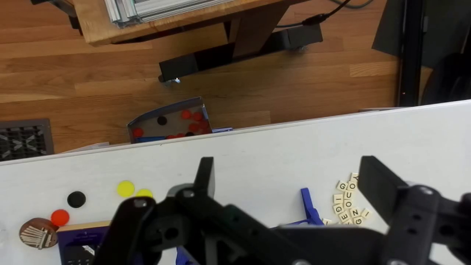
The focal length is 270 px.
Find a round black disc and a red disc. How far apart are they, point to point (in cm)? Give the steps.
Round black disc: pixel (75, 199), depth ≈ 52.6 cm
Red disc: pixel (59, 216), depth ≈ 52.8 cm
Offset across the image ≈ 4.7 cm
Depth offset = 52.8 - 52.6 = 0.2 cm
Total distance = sqrt(offset across the image^2 + depth offset^2) = sqrt(4.7^2 + 0.2^2) = 4.7 cm
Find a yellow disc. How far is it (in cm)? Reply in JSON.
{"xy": [125, 188], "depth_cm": 53.2}
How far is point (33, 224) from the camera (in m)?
0.51
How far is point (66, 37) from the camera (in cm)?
111.3
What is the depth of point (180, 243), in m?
0.12
